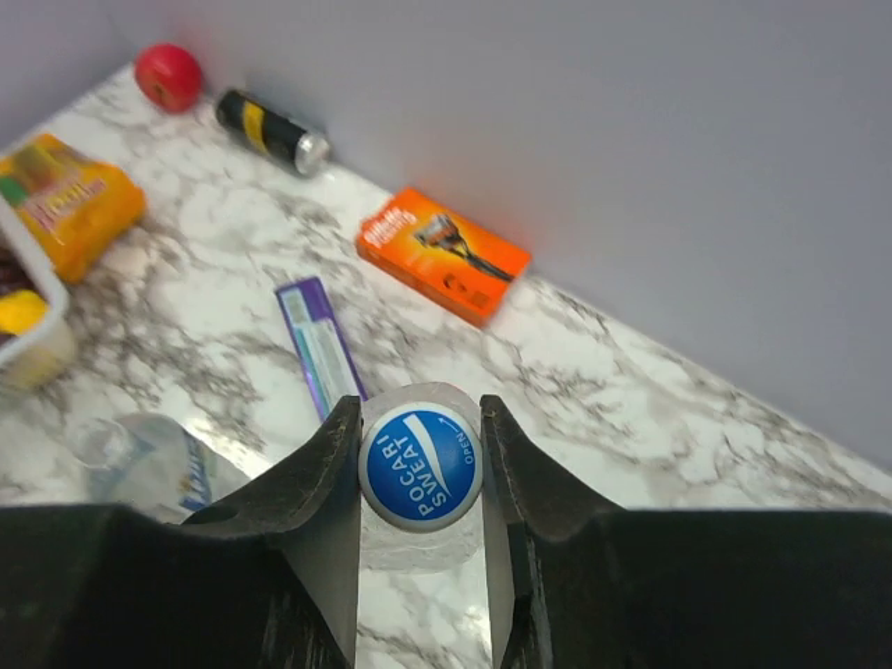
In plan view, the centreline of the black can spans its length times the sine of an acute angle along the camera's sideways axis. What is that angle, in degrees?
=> 63
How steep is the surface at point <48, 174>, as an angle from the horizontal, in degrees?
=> 5
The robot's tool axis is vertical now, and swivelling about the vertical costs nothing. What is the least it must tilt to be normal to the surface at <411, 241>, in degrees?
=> 1
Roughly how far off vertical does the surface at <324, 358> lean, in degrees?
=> 89
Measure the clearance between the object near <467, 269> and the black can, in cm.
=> 11
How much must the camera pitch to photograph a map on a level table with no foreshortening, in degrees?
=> 28
